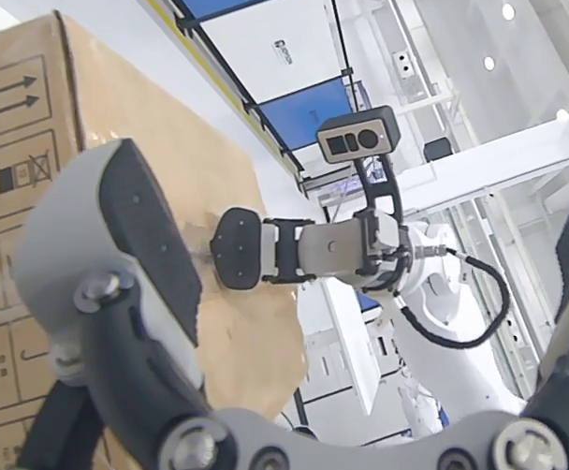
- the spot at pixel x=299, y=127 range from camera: 5352 millimeters
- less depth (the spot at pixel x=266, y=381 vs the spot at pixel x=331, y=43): The spot at pixel x=266, y=381
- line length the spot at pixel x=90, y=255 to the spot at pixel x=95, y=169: 16 millimeters
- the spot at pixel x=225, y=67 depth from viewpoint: 3901 millimeters
